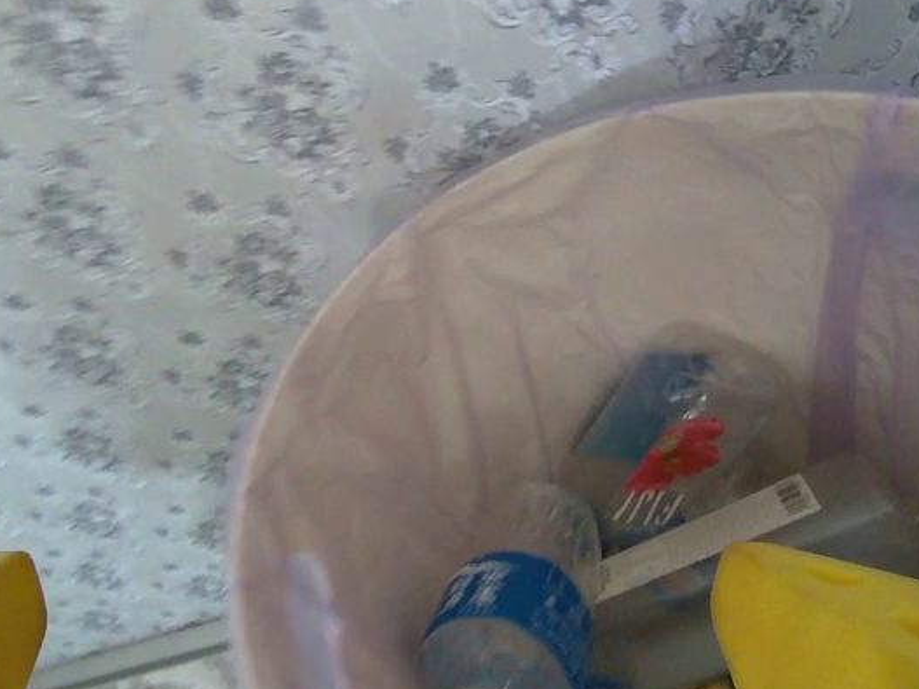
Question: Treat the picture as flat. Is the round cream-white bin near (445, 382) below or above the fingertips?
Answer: above

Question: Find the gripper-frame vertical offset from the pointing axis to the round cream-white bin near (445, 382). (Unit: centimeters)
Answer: 9.3 cm down

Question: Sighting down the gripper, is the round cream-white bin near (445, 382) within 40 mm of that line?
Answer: nope

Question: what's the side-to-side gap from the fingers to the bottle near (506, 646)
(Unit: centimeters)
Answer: 4.8 cm to the right

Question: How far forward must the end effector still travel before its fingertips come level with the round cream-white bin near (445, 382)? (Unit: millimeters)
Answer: 214 mm

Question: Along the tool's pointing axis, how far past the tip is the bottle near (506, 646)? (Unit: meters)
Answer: 0.104 m

